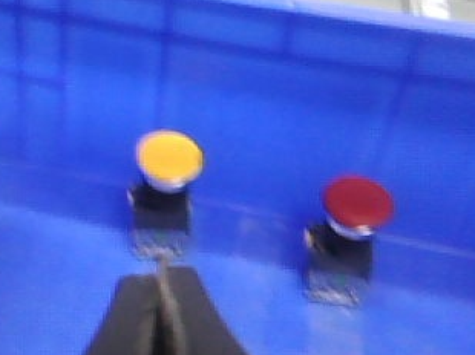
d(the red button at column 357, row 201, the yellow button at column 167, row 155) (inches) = 4
